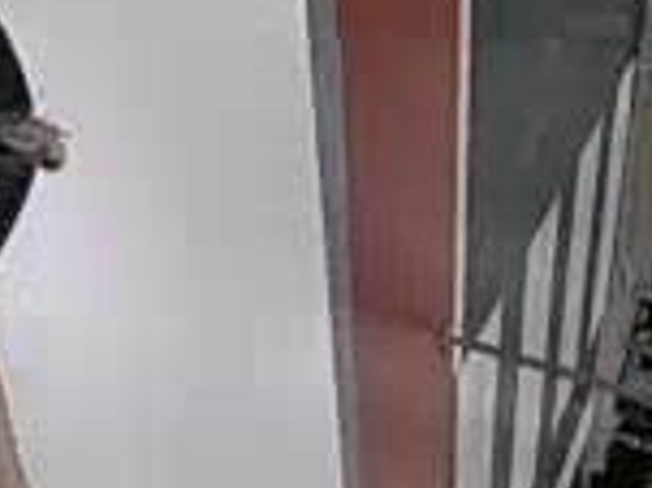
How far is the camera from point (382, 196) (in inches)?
110.99

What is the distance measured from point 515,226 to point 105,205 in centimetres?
411.7

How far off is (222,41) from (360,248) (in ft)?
7.831

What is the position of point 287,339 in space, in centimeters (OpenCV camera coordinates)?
(-2.0, 4.8, 49.6)

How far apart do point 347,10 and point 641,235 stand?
251.69 inches

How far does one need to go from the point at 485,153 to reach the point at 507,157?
0.340m

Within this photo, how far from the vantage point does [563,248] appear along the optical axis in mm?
5397

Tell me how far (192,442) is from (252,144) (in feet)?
0.449

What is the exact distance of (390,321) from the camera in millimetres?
3153

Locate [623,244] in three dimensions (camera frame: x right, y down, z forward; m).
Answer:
(2.290, -0.011, 7.183)

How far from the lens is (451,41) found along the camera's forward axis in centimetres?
302.9

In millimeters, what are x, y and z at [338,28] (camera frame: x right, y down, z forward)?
(33, -540, 2291)

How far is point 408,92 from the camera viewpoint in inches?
111.09

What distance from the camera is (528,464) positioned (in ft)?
19.510

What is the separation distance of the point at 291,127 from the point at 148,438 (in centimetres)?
15.2

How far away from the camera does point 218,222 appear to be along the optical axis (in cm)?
40.6

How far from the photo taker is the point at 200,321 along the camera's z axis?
0.415 meters

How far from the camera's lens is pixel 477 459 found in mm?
4759
